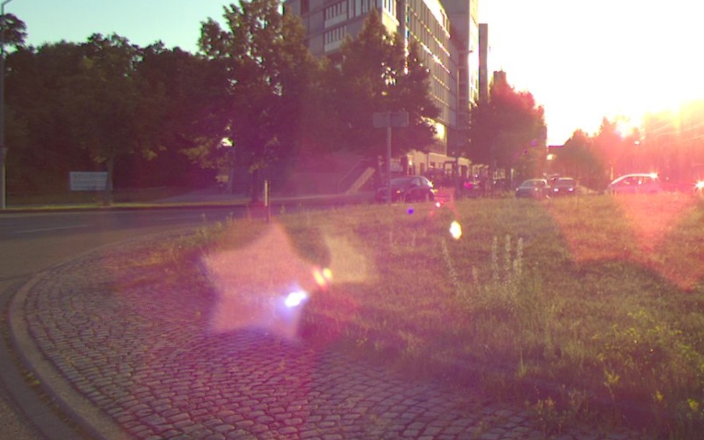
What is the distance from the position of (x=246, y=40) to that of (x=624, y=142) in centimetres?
4162

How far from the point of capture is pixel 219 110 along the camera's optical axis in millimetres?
47129

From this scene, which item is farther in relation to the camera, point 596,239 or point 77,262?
point 77,262

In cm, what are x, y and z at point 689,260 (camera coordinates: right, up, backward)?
(407, -50, -934)

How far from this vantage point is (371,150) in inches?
2077

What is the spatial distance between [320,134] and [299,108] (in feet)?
6.32

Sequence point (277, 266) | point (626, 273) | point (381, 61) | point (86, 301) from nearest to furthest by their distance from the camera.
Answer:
1. point (626, 273)
2. point (86, 301)
3. point (277, 266)
4. point (381, 61)

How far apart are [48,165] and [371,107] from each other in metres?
31.4

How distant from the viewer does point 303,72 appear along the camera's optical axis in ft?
159

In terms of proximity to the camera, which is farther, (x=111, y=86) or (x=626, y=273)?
(x=111, y=86)

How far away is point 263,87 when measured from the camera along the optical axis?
5310 centimetres

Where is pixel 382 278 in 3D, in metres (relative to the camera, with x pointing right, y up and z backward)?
(0.36, -0.62, -9.04)

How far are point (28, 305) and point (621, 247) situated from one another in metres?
7.42

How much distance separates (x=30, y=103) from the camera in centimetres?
7529

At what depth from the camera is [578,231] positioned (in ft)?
44.4

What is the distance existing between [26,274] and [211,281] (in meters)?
4.71

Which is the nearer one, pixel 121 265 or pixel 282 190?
pixel 121 265

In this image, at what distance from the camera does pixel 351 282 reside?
8663 millimetres

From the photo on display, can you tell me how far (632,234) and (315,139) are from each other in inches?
1459

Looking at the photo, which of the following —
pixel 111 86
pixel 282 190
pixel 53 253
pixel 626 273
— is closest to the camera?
pixel 626 273

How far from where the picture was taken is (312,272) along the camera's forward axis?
977 centimetres

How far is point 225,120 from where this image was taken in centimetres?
4790

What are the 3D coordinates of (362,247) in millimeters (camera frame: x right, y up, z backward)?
(198, -413, -12935)
